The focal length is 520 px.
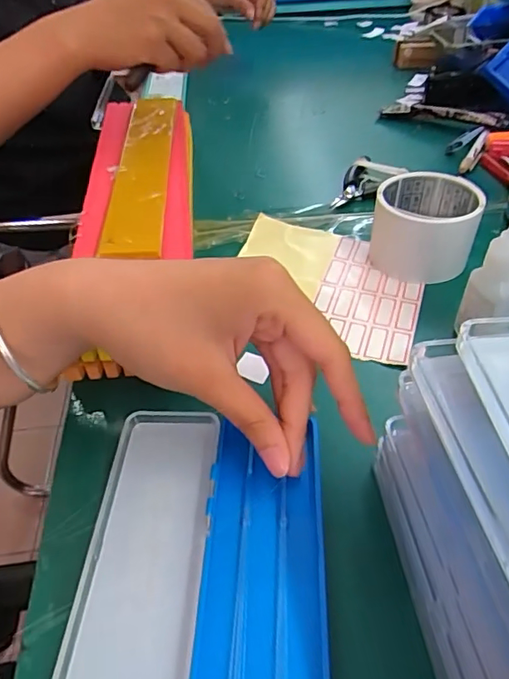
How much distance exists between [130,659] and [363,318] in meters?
0.250

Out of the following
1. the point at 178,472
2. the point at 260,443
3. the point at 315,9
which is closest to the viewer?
the point at 260,443

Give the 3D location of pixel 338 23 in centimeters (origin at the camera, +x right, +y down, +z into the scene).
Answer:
(15.4, -57.6, 94.9)

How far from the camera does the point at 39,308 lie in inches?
9.61

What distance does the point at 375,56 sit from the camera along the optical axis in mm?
855

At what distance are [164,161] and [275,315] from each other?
10.01 inches

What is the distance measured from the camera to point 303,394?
0.826 feet

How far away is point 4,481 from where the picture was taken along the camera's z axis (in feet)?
3.377

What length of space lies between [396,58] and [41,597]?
81.4 centimetres

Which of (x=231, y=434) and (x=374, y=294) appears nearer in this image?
(x=231, y=434)

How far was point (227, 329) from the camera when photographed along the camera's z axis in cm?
23.6

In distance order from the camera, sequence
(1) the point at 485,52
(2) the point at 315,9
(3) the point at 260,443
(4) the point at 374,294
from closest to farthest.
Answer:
(3) the point at 260,443 < (4) the point at 374,294 < (1) the point at 485,52 < (2) the point at 315,9

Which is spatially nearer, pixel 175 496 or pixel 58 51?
pixel 175 496

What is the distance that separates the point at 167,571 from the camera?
0.806ft

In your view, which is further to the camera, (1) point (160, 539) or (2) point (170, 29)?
(2) point (170, 29)

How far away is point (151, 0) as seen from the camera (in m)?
0.412

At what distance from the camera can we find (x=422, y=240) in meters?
0.382

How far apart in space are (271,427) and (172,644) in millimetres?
102

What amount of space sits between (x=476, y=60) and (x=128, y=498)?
26.39 inches

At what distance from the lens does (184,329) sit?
0.234 metres

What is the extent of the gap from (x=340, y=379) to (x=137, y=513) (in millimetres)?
126

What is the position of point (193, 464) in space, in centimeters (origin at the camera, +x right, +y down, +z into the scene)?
(-3.4, 6.9, 28.6)

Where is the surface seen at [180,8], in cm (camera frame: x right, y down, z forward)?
(-6.1, -27.0, 42.5)
